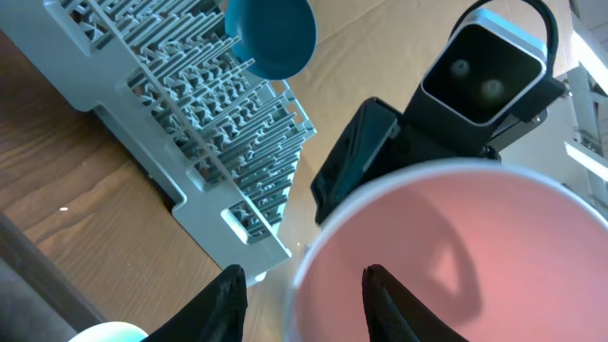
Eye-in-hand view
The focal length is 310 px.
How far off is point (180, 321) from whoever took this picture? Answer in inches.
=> Approx. 2.4in
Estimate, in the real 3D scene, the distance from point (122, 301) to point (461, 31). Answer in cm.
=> Approx. 35.5cm
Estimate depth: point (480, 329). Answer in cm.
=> Approx. 13.0cm
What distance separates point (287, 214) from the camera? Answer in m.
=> Approx. 0.704m
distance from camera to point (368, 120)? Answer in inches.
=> Approx. 6.1in
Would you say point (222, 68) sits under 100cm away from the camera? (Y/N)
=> Y
